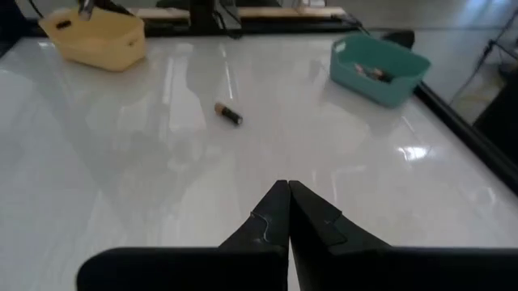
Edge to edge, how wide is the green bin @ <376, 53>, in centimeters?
Approximately 15.6 cm.
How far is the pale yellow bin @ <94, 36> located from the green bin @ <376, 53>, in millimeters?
Approximately 545 mm.
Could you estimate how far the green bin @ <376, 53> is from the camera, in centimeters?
Approximately 49.0 cm.
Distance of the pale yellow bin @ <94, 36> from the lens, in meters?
Approximately 0.509 m.
